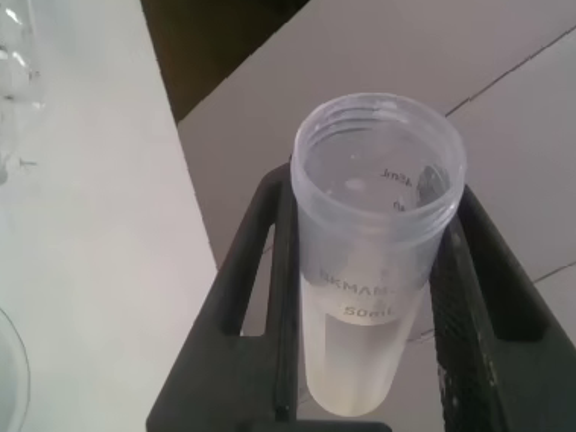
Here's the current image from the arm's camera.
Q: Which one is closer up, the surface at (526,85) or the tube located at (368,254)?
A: the tube located at (368,254)
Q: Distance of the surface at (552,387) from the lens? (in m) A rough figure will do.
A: 0.07 m
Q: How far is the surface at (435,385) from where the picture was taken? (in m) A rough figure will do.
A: 0.90 m
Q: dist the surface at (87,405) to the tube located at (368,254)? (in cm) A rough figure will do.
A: 25 cm
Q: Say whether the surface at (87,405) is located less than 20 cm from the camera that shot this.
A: no
